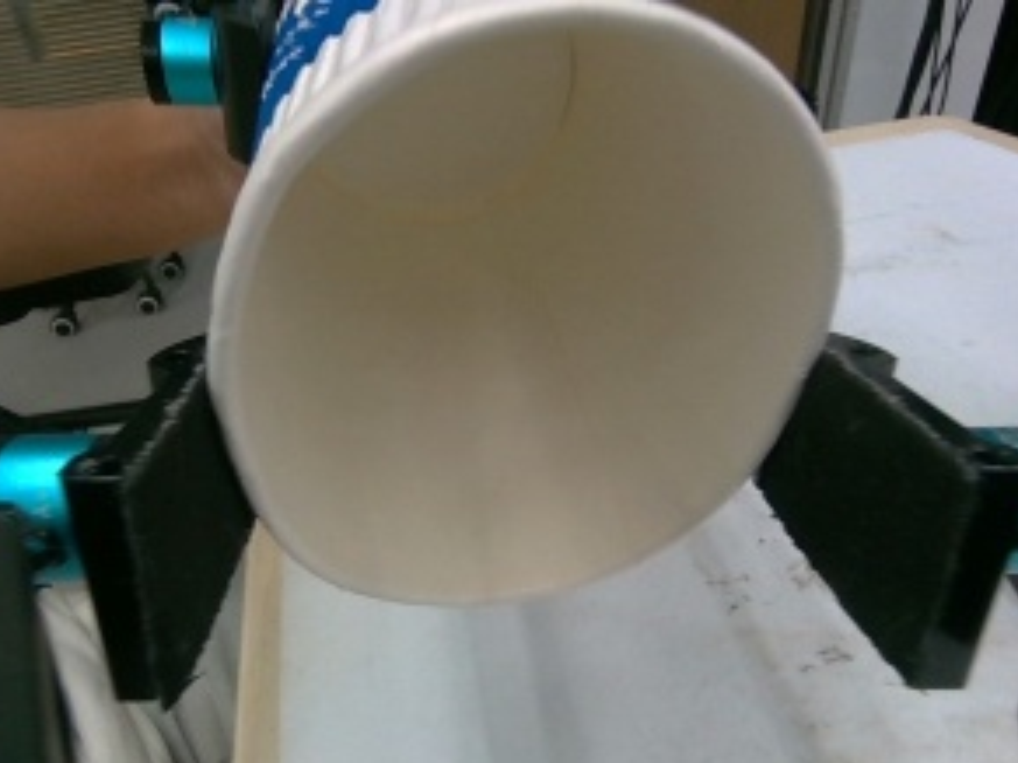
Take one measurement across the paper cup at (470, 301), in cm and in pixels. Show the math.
True span ≈ 7.1 cm
Endpoints: (218, 301), (830, 301)
Span in the image = 830 − 218 = 612 px
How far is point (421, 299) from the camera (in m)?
0.140
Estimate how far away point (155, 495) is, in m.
0.075
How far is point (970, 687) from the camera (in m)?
0.207
